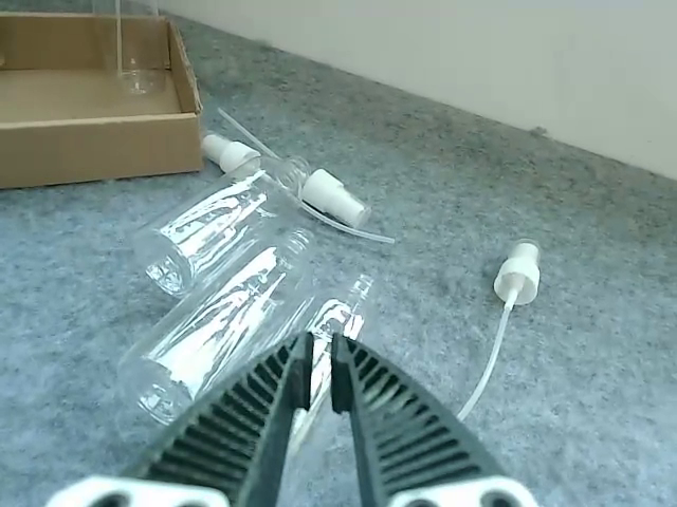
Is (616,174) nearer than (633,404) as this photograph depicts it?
No

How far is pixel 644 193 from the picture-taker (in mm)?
376

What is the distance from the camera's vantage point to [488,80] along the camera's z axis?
408mm

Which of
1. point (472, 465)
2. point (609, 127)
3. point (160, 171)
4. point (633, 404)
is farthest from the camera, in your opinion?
point (609, 127)

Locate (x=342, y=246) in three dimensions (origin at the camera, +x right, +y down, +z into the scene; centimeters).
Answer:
(-0.5, -0.4, 28.1)

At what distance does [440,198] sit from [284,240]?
120 mm

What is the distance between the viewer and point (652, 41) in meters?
0.35

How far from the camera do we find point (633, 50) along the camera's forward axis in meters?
0.35

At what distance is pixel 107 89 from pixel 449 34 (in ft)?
0.89

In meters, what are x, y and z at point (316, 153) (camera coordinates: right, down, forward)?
(-0.025, -0.073, 0.345)

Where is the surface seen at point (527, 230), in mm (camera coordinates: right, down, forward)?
(118, -16, 321)

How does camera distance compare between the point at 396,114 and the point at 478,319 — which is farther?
the point at 396,114

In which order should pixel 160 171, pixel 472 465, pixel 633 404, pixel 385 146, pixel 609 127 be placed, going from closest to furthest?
1. pixel 472 465
2. pixel 633 404
3. pixel 160 171
4. pixel 385 146
5. pixel 609 127

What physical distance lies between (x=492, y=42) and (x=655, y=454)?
1.032 feet

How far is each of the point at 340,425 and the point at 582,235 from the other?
222mm

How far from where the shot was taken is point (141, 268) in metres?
0.25

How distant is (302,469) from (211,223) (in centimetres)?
12.3

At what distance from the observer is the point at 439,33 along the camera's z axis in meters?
0.40

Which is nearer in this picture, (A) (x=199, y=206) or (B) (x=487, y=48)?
(A) (x=199, y=206)

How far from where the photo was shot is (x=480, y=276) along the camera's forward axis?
28.3cm

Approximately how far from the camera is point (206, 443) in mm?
87

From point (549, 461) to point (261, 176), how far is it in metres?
0.21

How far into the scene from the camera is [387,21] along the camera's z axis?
16.03 inches
